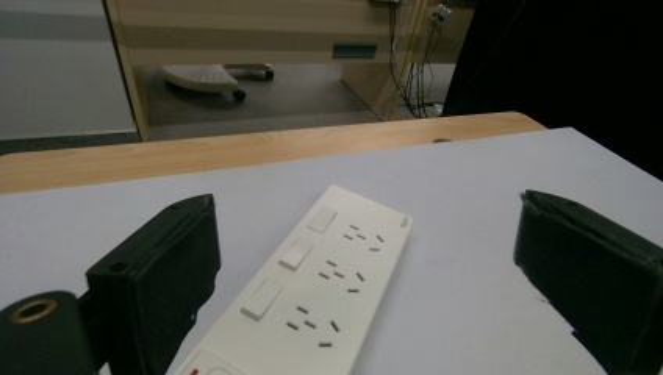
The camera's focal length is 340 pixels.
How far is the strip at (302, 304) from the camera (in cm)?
22.8
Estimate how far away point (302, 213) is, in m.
0.326
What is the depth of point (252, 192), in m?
0.338
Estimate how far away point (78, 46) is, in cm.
111.1
